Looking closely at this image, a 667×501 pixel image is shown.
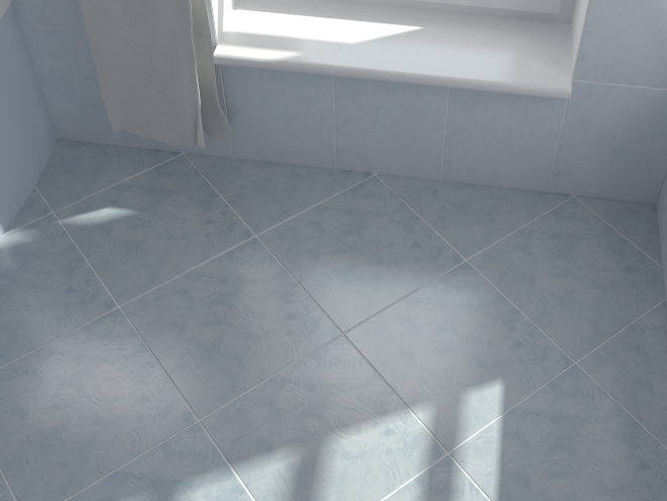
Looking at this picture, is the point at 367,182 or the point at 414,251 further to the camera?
the point at 367,182

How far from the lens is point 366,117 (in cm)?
202

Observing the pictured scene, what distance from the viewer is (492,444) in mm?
1667

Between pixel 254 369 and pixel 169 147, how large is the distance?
679mm

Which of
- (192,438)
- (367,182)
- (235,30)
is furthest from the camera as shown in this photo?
(367,182)

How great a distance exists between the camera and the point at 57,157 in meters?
2.20

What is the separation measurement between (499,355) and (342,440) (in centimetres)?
36

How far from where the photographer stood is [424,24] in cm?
198

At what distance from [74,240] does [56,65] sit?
1.32 feet

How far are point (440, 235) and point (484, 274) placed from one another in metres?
0.14

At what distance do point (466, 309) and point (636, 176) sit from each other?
521mm

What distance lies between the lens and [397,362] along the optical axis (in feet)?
5.88

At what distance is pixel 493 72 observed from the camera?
73.2 inches

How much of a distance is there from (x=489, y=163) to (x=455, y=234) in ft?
0.63

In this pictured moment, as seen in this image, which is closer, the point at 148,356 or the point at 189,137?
the point at 148,356

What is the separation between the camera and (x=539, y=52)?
75.0 inches

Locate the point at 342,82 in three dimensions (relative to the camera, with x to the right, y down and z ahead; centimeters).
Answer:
(2, -37, 195)

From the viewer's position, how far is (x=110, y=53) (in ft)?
6.32

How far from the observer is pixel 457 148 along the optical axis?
6.69ft

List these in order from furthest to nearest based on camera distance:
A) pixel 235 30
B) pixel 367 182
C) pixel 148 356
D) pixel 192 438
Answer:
1. pixel 367 182
2. pixel 235 30
3. pixel 148 356
4. pixel 192 438

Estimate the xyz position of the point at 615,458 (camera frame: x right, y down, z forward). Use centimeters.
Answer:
(52, 38, 164)

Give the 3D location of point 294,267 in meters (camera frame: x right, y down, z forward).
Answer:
(-0.08, 0.04, 1.96)

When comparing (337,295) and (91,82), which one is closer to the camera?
(337,295)
